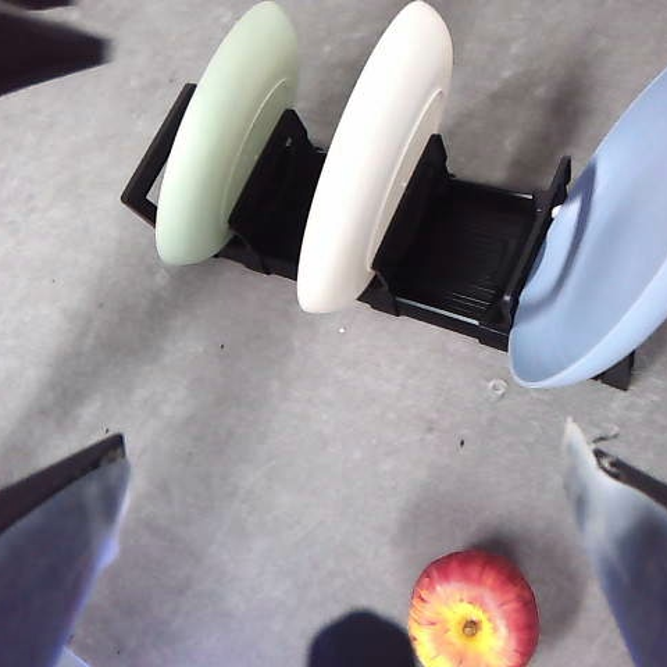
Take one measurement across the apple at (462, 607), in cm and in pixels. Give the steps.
Actual size ≈ 6.6 cm
Edge pixels: (410, 607), (537, 607)
Size in pixels = 537 - 410 = 127 px
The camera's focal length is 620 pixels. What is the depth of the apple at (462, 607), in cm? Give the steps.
Distance from the camera = focal length · actual size / size in pixels = 620 · 6.6 / 127 = 32.2 cm
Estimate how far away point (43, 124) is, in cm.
71.2
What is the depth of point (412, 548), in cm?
40.9
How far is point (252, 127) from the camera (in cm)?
42.2
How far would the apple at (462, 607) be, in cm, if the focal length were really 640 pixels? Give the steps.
Distance from the camera = focal length · actual size / size in pixels = 640 · 6.6 / 127 = 33.3 cm
